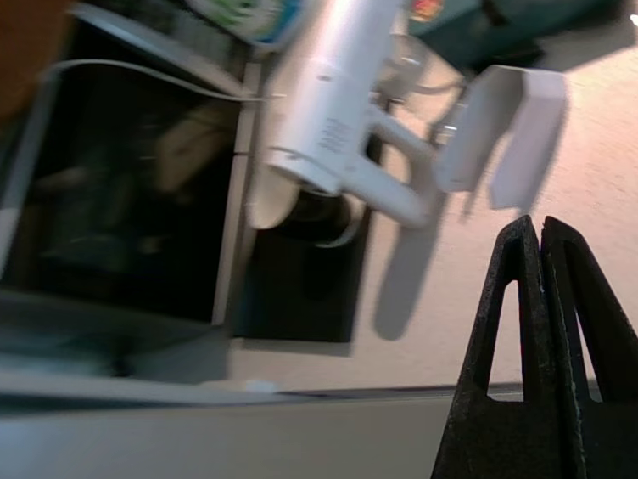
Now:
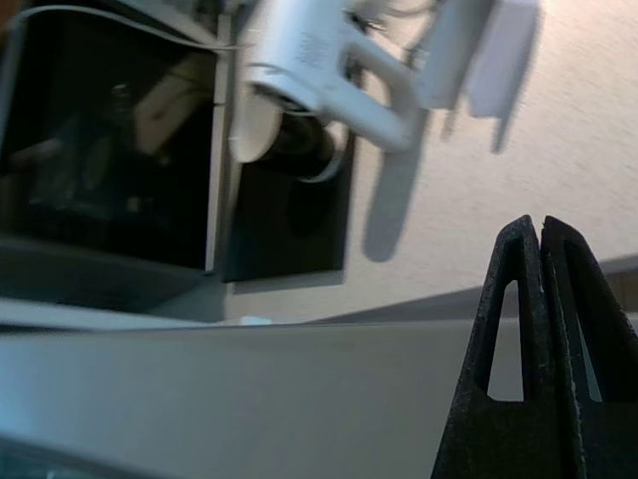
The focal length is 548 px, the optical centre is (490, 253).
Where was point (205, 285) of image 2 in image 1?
[213, 336]
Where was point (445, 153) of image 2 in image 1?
[463, 237]
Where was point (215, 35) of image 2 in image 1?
[242, 83]
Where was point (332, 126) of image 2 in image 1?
[350, 197]
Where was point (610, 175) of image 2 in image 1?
[630, 287]
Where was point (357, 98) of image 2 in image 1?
[377, 177]
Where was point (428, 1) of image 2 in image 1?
[455, 78]
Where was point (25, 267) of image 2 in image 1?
[33, 317]
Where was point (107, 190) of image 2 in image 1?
[122, 242]
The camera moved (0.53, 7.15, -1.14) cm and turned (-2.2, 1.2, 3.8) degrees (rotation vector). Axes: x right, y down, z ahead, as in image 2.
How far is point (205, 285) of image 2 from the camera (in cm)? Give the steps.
In image 1: (213, 336)
Lens distortion: small
Without the rotation = (213, 336) rotated by (2.2, -1.2, -3.8) degrees = (206, 334)
Disparity in y = 334 - 285 = 49 px
Pixels from centre = 334 - 253 = 81 px
Depth = (focal length * move down - pixels from centre * move ahead) / disparity = (548 * 7.15 - 81 * (-1.14)) / 49 = (3918.2 - (-92.34)) / 49 = 4010.54 / 49 = 81.8 cm
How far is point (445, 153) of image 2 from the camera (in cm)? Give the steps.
In image 1: (463, 237)
Lens distortion: small
Without the rotation = (463, 237) rotated by (2.2, -1.2, -3.8) degrees = (450, 218)
Disparity in y = 218 - 153 = 65 px
Pixels from centre = 218 - 253 = -35 px
Depth = (focal length * move down - pixels from centre * move ahead) / disparity = (548 * 7.15 - (-35) * (-1.14)) / 65 = (3918.2 - 39.9) / 65 = 3878.3 / 65 = 59.7 cm
